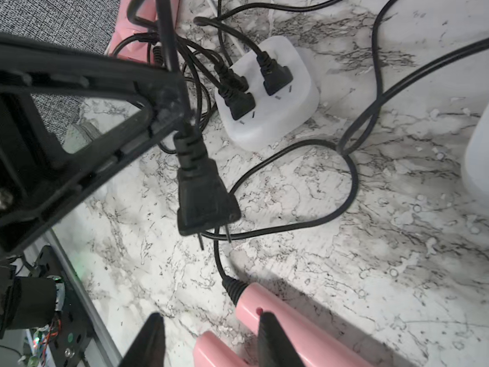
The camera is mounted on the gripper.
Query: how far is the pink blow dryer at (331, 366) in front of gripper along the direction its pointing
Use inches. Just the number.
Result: 2.1
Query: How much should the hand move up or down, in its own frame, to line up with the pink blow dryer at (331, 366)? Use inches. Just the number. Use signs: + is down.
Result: 4.1
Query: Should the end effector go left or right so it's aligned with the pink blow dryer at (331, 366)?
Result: right
